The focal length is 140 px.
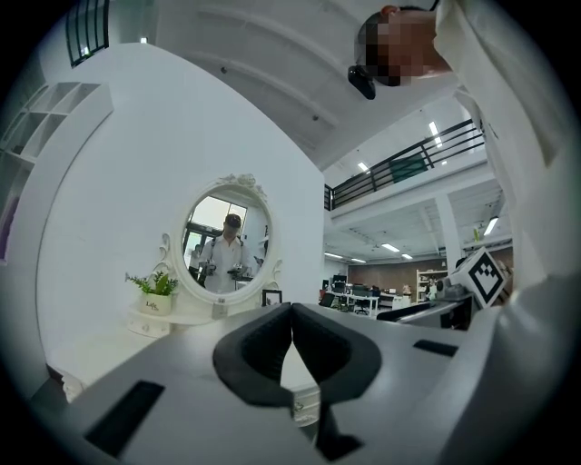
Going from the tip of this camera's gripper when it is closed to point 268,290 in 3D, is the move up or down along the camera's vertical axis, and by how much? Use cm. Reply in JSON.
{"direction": "down", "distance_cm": 24.7}

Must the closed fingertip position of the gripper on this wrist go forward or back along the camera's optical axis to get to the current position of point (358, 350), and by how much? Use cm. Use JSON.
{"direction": "back", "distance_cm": 6.7}

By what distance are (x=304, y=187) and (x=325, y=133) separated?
4269mm

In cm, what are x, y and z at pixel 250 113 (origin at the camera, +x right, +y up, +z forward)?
(-33.1, 102.0, 91.7)

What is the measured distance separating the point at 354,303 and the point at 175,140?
6289 millimetres

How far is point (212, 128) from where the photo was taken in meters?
0.711

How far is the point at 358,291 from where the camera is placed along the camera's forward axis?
187.64 inches

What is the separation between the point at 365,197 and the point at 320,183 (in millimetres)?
2016

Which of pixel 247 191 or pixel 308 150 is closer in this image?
pixel 247 191

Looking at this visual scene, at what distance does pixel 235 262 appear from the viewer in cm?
68.9

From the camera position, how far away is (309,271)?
934mm

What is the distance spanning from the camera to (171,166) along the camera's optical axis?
548 millimetres

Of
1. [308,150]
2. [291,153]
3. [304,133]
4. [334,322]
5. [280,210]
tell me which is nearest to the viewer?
[334,322]

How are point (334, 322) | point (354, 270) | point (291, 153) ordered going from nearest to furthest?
1. point (334, 322)
2. point (291, 153)
3. point (354, 270)

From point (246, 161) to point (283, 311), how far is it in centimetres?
93.6

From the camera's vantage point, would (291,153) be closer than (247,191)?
No

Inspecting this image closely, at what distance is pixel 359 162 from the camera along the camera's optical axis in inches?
177.03

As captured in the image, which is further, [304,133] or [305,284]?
[304,133]

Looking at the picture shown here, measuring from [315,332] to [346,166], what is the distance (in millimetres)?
5889

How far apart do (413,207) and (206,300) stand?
120.45 inches

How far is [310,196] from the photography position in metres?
1.093

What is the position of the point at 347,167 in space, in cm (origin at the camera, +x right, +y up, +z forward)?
(227.6, 262.3, 484.2)

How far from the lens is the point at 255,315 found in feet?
0.270

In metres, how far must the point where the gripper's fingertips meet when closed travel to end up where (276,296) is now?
0.665

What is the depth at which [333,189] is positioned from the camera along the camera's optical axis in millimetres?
3745

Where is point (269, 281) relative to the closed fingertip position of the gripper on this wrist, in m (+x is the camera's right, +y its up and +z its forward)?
(-0.118, -0.209, 0.613)

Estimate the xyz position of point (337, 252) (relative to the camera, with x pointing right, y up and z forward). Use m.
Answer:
(1.841, -0.723, 5.072)
